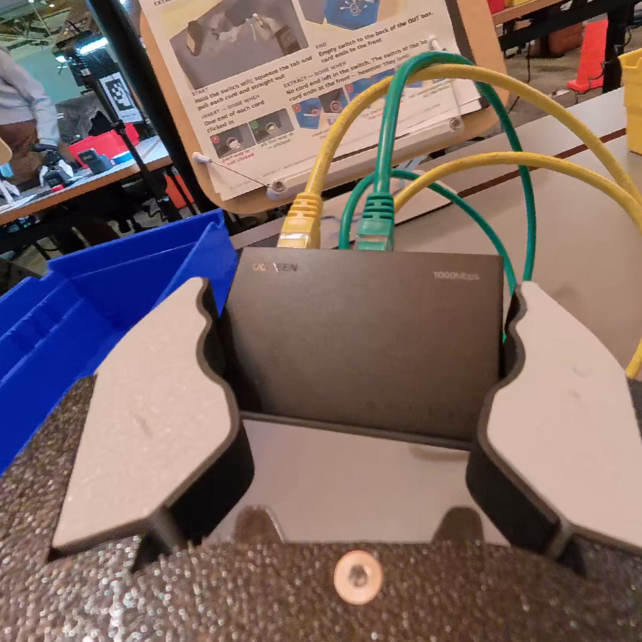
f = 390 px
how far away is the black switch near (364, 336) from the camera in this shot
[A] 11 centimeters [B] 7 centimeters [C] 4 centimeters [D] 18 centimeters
[A]
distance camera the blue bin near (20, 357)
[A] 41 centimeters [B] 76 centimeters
[A]
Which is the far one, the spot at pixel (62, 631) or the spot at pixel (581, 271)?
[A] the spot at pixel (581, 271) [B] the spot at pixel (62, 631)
[A]
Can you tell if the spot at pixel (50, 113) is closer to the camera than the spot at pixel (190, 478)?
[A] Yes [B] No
[B]
